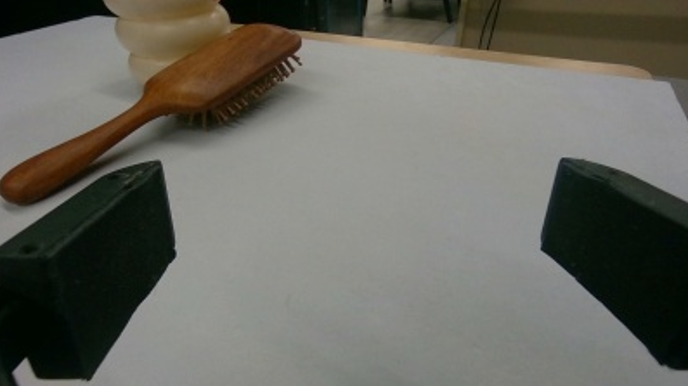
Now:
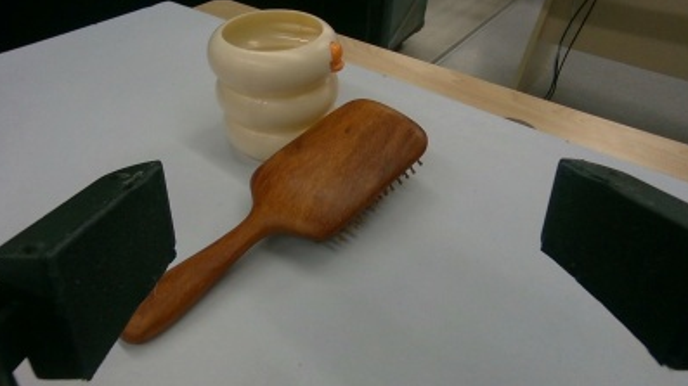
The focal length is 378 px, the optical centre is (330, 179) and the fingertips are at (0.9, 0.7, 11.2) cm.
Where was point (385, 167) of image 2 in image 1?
[260, 55]
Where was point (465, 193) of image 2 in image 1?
[348, 91]
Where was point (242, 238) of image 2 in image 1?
[129, 116]
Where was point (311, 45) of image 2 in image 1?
out of view
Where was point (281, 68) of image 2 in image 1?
out of view
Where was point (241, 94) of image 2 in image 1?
[134, 21]
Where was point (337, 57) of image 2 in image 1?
out of view
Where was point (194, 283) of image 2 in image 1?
[82, 149]
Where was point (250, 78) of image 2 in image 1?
[137, 0]
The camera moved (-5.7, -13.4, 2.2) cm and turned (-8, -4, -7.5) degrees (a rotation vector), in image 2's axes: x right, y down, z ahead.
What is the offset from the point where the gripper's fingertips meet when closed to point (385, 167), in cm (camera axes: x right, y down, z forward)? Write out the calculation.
Match in image 1: (260, 55)
Lens distortion: small
Without the rotation = (260, 55) rotated by (8, 4, 7.5) degrees = (305, -12)
Shift in y = -12 - 167 = -179 px
Pixels from centre = -12 - 179 = -191 px
Depth = (focal length * move down - pixels from centre * move ahead) / shift = (378 * (-13.4) - (-191) * 2.2) / (-179) = (-5065.2 - (-420.2)) / (-179) = -4645 / (-179) = 25.9 cm
Right of the camera = (x - centre x) * depth / focal length = (385 - 330) * 25.9 / 378 = 3.8 cm
Down from the camera = (y - centre y) * depth / focal length = (167 - 179) * 25.9 / 378 = -0.8 cm
Offset = (right, down, depth) - fingertips = (3.8, -0.8, 25.9) - (0.9, 0.7, 11.2) = (2.9, -1.5, 14.7) cm
Between the fingers? no
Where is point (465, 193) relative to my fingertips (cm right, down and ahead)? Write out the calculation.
Match in image 1: (348, 91)
Lens distortion: small
Without the rotation = (348, 91) rotated by (8, 4, 7.5) degrees = (391, 37)
Shift in y = 37 - 193 = -156 px
Pixels from centre = 37 - 179 = -142 px
Depth = (focal length * move down - pixels from centre * move ahead) / shift = (378 * (-13.4) - (-142) * 2.2) / (-156) = (-5065.2 - (-312.4)) / (-156) = -4752.8 / (-156) = 30.5 cm
Right of the camera = (x - centre x) * depth / focal length = (465 - 330) * 30.5 / 378 = 10.9 cm
Down from the camera = (y - centre y) * depth / focal length = (193 - 179) * 30.5 / 378 = 1.1 cm
Offset = (right, down, depth) - fingertips = (10.9, 1.1, 30.5) - (0.9, 0.7, 11.2) = (10.0, 0.4, 19.3) cm
Between the fingers? no
